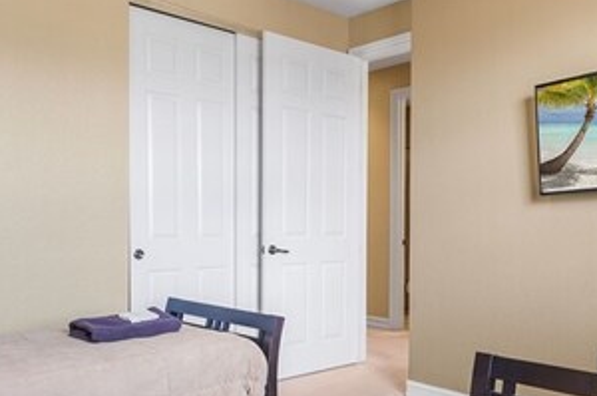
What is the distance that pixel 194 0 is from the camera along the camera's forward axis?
13.3ft

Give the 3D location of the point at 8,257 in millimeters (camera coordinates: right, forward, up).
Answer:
(-1406, 3347, -312)

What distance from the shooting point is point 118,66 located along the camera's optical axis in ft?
12.3

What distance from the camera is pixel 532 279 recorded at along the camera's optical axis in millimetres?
2941

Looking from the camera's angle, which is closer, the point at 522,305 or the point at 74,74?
the point at 522,305

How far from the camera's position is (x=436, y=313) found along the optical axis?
346 centimetres

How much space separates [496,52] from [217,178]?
77.7 inches

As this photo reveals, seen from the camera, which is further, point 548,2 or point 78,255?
point 78,255

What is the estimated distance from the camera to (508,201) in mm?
3088

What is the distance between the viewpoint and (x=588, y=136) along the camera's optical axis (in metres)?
2.64

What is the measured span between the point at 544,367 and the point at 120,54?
302cm

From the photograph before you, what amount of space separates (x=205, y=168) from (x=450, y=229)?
1.65 m

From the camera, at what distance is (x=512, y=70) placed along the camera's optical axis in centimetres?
309

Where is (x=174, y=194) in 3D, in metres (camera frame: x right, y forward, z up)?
(-0.73, 3.91, 0.02)

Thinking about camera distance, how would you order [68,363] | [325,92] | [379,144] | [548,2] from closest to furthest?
1. [68,363]
2. [548,2]
3. [325,92]
4. [379,144]

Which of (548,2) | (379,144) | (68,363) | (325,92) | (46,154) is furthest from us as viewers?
(379,144)

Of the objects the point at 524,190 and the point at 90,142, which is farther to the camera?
the point at 90,142

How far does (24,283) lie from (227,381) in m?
1.37

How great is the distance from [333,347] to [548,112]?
245cm

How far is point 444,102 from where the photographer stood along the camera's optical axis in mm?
3477

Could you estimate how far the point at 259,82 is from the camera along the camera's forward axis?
4.28 m

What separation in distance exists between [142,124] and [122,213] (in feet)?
1.81

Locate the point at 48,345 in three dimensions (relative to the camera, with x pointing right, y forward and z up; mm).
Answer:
(-1028, 2785, -638)
